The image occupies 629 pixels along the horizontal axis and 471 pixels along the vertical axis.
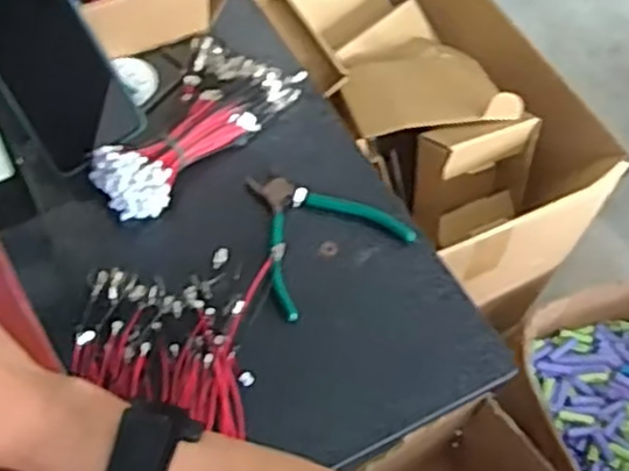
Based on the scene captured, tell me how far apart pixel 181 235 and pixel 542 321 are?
28.81 inches

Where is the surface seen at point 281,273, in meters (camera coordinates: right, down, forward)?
(-0.024, 0.028, 0.560)

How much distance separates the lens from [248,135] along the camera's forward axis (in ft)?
2.06

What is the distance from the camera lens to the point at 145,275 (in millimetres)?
554

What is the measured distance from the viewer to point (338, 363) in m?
0.54

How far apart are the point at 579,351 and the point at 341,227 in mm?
827

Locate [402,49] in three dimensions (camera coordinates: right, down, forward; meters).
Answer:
(0.127, -0.274, 1.210)

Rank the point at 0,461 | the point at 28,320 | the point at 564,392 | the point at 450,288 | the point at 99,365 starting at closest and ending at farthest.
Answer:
the point at 0,461 < the point at 28,320 < the point at 99,365 < the point at 450,288 < the point at 564,392

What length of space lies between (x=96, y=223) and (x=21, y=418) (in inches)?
10.53

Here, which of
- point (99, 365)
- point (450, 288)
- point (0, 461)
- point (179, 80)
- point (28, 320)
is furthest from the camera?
point (179, 80)

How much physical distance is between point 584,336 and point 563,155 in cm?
34.9

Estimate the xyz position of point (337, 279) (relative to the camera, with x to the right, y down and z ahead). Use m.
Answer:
(0.016, 0.032, 0.568)

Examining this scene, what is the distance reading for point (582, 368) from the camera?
126.6cm

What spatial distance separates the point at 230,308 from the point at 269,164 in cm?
13.1

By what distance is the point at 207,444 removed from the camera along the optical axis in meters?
0.35

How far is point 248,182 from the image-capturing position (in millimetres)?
602

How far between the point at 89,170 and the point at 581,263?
101.3cm

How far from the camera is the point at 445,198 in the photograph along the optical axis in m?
1.07

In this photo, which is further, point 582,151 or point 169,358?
point 582,151

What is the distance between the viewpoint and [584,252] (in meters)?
1.38

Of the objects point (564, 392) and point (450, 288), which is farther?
point (564, 392)

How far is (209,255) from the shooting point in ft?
1.87

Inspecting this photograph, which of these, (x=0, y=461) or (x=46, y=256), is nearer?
(x=0, y=461)
